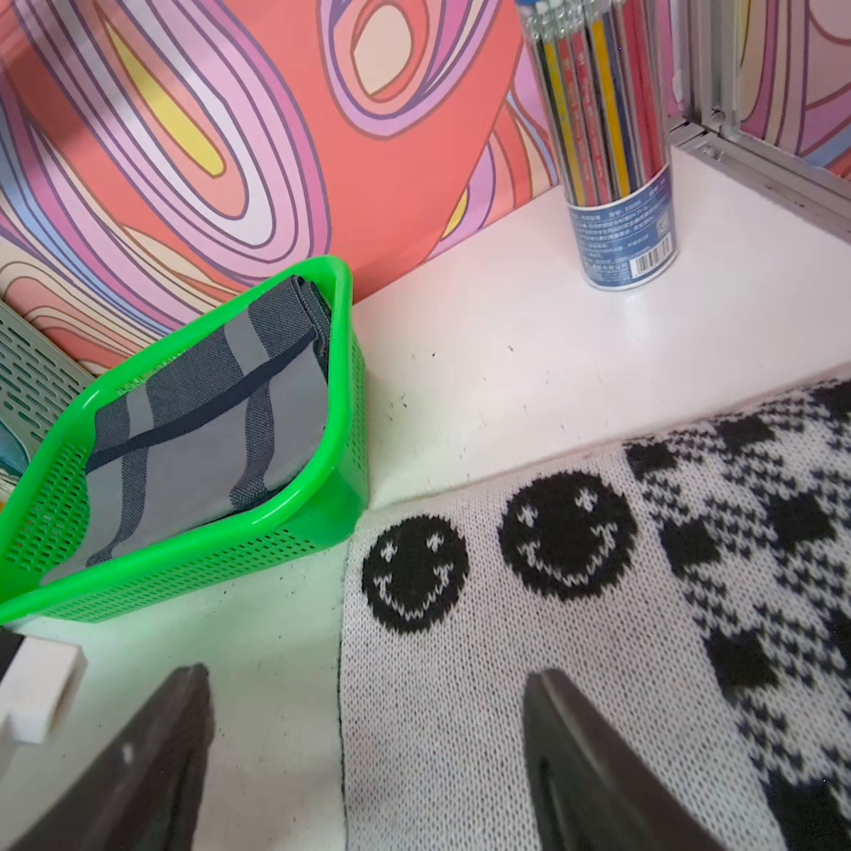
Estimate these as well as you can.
**What's the sideways correction so the jaws line up with the folded grey plaid scarf at 198,442? Give it in mm. Answer in a sentence.**
To be in line with the folded grey plaid scarf at 198,442, the fingertips should slide 169 millimetres left.

**Measure the sideways offset of the bright green basket at 160,561 from the jaws. Give it in mm. Answer in a sentence.**
Taken left-right from the claw, the bright green basket at 160,561 is located 136 millimetres left.

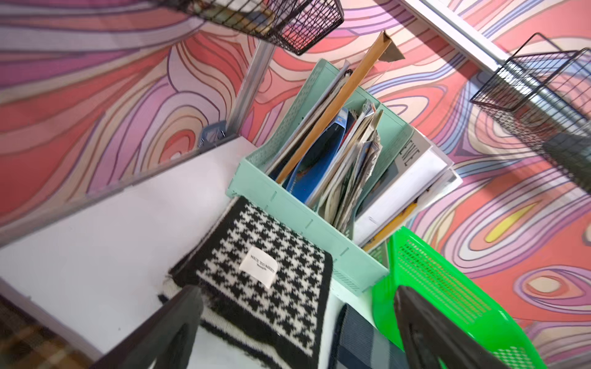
**What's the sideways correction so the jaws line up with the houndstooth scarf at 272,255? Give it in mm. Answer in a sentence.**
To be in line with the houndstooth scarf at 272,255, the fingertips should slide 35 millimetres left.

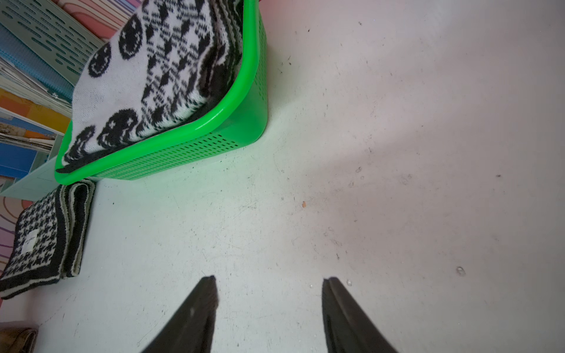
**What's the sideways correction so the jaws line up with the basket at 232,101? Give it in mm. Answer in a sentence.**
To be in line with the basket at 232,101, the fingertips should slide 37 millimetres left.

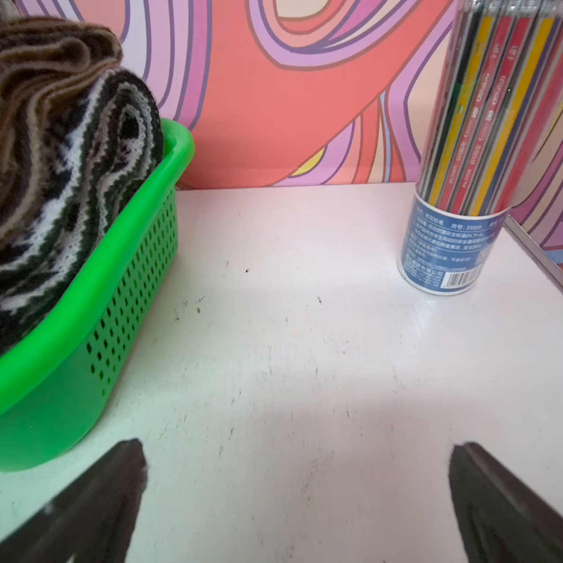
**What's the sideways correction so the jaws line up with the basket at 142,273? Give it in mm. Answer in a sentence.**
To be in line with the basket at 142,273, the fingertips should slide 108 millimetres left.

